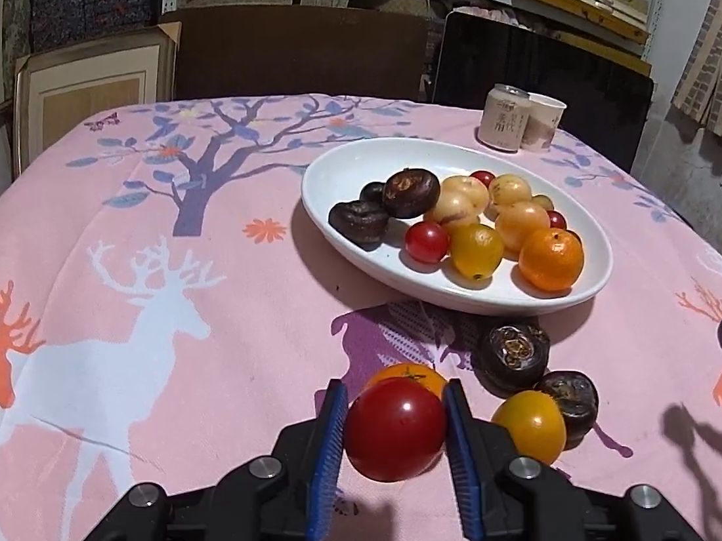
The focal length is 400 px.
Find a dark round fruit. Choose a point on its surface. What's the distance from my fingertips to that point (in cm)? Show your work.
Where the fingertips would meet: pixel (392, 398), depth ≈ 13.1 cm
Dark round fruit: pixel (360, 223), depth ≈ 26.7 cm
Forward = object depth − fingertip depth = 26.7 − 13.1 = 13.6 cm
Right of the fingertips ≈ -2.1 cm
Down from the fingertips ≈ -8.1 cm
Distance = √(forward² + right² + down²) = √(13.6² + (-2.1)² + (-8.1)²) = 16.0 cm
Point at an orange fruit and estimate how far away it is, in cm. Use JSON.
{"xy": [550, 256], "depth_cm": 25.8}
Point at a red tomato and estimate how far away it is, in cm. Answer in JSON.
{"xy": [397, 421], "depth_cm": 10.1}
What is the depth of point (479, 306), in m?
0.226
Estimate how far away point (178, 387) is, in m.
0.179
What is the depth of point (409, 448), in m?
0.100
